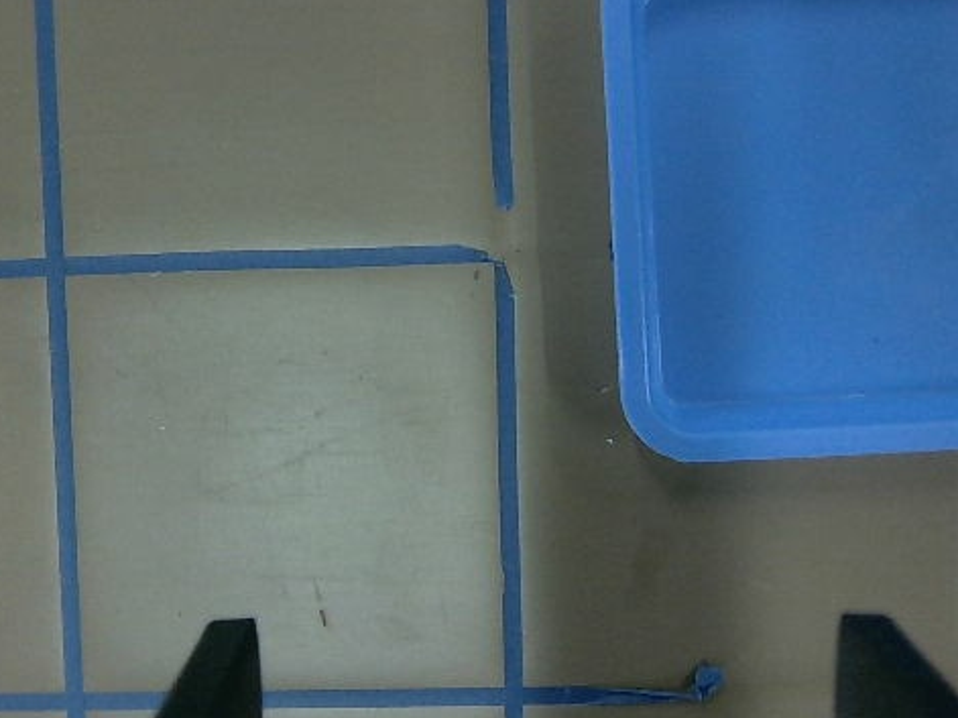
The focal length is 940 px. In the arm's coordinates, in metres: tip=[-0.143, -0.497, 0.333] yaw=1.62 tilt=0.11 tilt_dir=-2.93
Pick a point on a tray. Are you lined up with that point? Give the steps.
Tray: at (881, 204)
Going straight down, the gripper lands at: (521, 393)
Gap right in the image ≈ 0.190 m
Gap up in the image ≈ 0.096 m
Image right, in the arm's axes = (cos(yaw), sin(yaw)) = (cos(1.62), sin(1.62)) = (-0.049, 0.999)
Image up, in the arm's axes = (-sin(yaw), cos(yaw)) = (-0.999, -0.049)
Move = gap right * image right + gap up * image up = 0.190 * (-0.049, 0.999) + 0.096 * (-0.999, -0.049) = (-0.105, 0.185) m
New position = tip + move = (-0.143, -0.497) + (-0.105, 0.185) = (-0.248, -0.312) m
Distance to move = sqrt((-0.105)^2 + 0.185^2) = 0.213 m
Lined up (within 0.02 m)? 0.213 >= 0.02, so no
